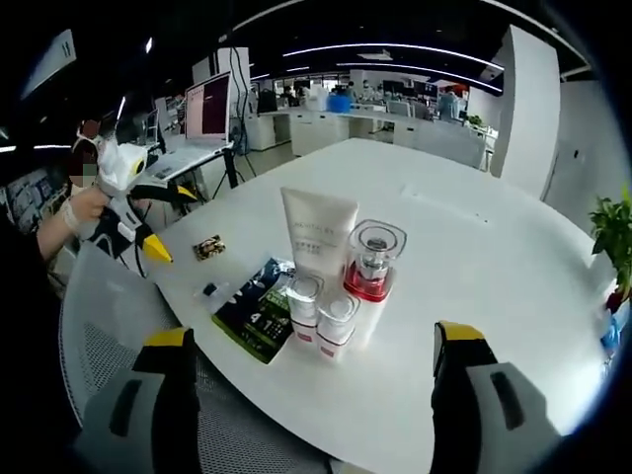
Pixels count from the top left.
- Estimate depth: the white tube seen at (318, 231). Measure in centimeters.
- It's roughly 15.6 centimeters from the lens.
- is the red-collared bottle seen at (371, 265) nearer to camera compared to the spot at (288, 124)
(Y/N)
- Y
- Is the spot at (270, 403) at a shallower depth than the spot at (432, 83)? (Y/N)
- Y
- Would the spot at (422, 397) be farther from the viewpoint than the spot at (245, 77)? (Y/N)
- N
- So how far away from us is the spot at (264, 356) in this picture? Measure in centimeters.
- About 21.9 centimeters from the camera.
